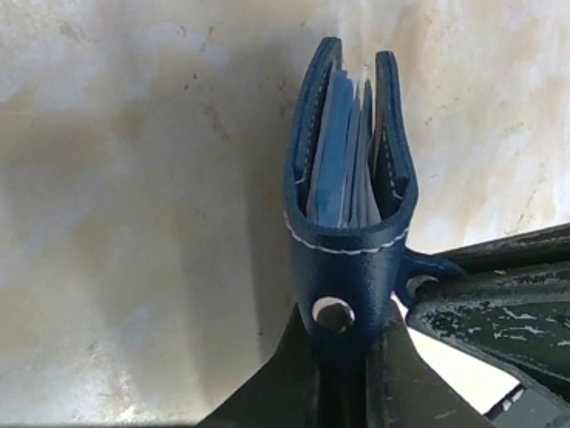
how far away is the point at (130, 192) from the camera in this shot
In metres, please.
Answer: 0.143m
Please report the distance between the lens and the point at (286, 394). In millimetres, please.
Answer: 93mm
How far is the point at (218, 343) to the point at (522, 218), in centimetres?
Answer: 15.0cm
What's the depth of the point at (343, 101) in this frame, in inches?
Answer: 5.2in
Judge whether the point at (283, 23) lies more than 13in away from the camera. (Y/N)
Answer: N
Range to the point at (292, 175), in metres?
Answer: 0.108m
